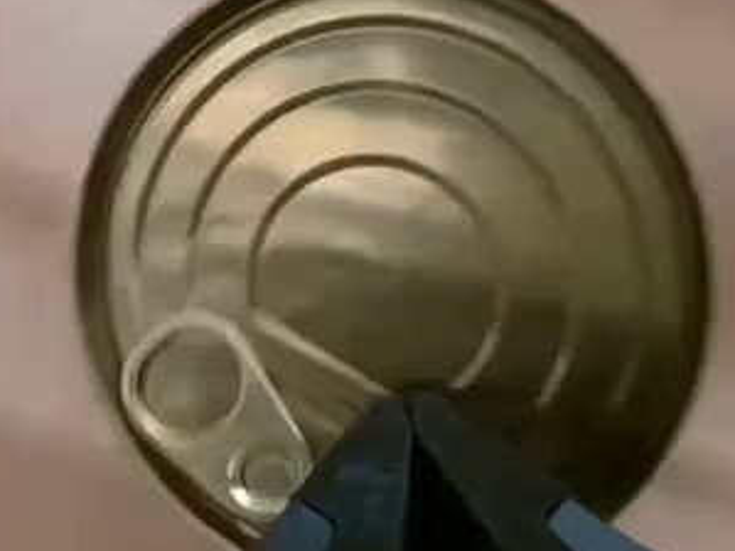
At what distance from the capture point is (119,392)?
15.1 cm

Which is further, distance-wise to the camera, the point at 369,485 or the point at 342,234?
the point at 342,234

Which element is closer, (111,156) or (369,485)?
(369,485)

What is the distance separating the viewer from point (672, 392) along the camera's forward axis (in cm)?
12.8

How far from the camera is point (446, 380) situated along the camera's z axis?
0.13m

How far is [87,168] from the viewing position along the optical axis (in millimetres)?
147

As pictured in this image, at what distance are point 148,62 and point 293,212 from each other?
3.8cm

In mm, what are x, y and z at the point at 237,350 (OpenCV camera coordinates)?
(-23, 13, 140)

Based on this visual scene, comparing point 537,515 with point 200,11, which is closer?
point 537,515

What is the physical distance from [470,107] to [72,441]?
0.327 feet

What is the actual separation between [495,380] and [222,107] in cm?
6.5

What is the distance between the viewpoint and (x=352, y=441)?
8.9 centimetres

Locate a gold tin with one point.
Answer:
(394, 242)

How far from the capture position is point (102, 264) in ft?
0.48

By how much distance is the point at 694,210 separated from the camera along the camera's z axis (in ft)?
0.41

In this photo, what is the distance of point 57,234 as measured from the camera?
15.0 centimetres

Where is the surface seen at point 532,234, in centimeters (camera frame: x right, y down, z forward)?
(2.6, -0.6, 12.9)

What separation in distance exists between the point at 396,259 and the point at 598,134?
37 mm
